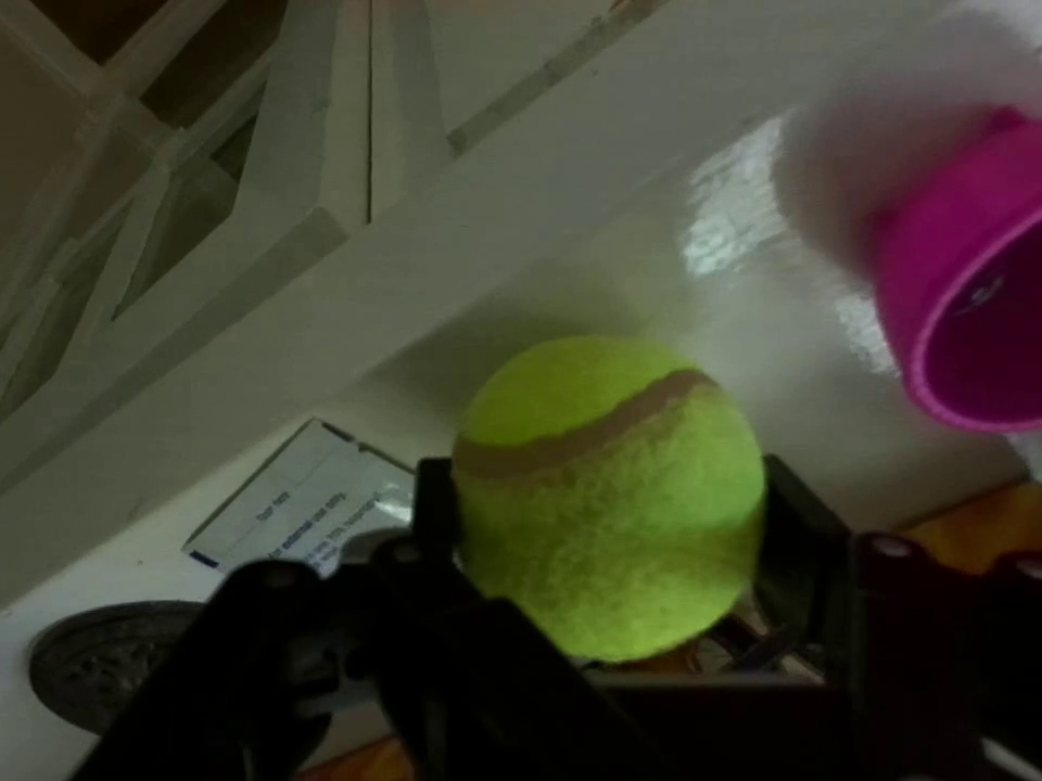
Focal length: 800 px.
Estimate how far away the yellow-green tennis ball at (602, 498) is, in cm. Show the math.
True size ≈ 5.4 cm
Edges: (459, 498), (762, 498)
Size in the image = 762 - 459 = 303 px
Distance from the camera = focal length × true size / size in the image = 800 × 5.4 / 303 = 14.3 cm
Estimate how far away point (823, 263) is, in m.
0.17
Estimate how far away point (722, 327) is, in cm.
17.5
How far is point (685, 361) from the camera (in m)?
0.15
